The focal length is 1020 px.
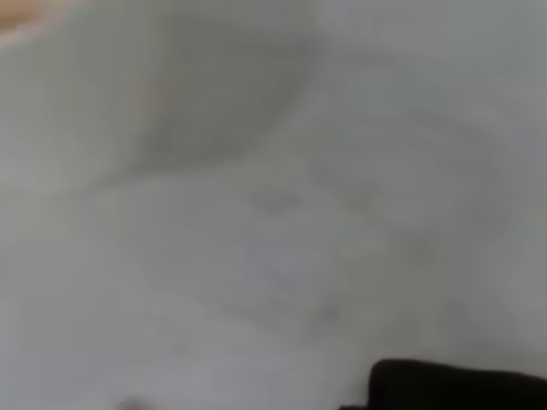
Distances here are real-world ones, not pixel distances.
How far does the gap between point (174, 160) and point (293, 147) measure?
0.089 ft

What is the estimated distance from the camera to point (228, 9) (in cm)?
23.9

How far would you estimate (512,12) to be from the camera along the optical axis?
0.24 meters

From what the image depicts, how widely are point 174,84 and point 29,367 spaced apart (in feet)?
0.23

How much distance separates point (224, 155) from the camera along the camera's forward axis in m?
0.23

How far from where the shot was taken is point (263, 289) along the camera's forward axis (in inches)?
8.72

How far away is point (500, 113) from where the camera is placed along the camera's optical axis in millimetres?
227

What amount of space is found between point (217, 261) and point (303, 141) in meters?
0.03

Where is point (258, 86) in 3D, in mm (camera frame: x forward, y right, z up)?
(234, -3, 27)

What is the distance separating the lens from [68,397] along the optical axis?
0.701 ft

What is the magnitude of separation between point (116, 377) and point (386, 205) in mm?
69

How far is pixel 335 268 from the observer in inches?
8.68

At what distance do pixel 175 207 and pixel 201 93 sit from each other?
0.089ft

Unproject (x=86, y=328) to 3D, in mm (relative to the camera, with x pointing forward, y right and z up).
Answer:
(220, -41, -27)

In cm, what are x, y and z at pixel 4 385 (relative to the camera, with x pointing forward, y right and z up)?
(21.5, -5.7, -3.9)

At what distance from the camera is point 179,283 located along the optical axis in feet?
0.73

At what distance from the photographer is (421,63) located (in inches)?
9.18

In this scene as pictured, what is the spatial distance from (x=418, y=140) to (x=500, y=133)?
0.058ft
